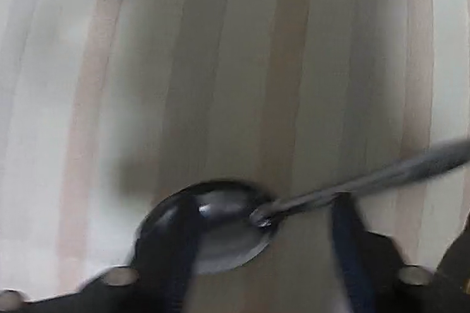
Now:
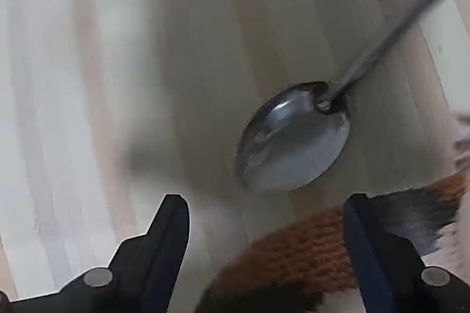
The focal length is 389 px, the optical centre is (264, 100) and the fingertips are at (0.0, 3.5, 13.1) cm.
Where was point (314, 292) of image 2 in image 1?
out of view
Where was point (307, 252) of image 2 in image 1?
out of view
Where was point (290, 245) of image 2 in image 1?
out of view
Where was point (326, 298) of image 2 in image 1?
out of view
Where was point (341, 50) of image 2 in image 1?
[345, 167]
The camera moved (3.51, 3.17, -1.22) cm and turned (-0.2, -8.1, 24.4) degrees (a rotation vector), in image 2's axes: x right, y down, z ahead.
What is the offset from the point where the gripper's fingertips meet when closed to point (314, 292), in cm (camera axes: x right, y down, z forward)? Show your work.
In image 1: out of view, so can't triangulate
Depth ≈ 14.6 cm
Right of the camera ≈ 2.1 cm
Down from the camera ≈ 8.0 cm
From the fingertips = (right, down, depth) - fingertips = (2.1, 8.0, 14.6) - (0.0, 3.5, 13.1) = (2.1, 4.5, 1.5) cm
Between the fingers? no
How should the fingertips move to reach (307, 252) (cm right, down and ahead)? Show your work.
In image 1: out of view, so can't triangulate
Depth ≈ 14.9 cm
Right of the camera ≈ 1.8 cm
Down from the camera ≈ 6.2 cm
From the fingertips = (right, down, depth) - fingertips = (1.8, 6.2, 14.9) - (0.0, 3.5, 13.1) = (1.8, 2.7, 1.8) cm
Between the fingers? no
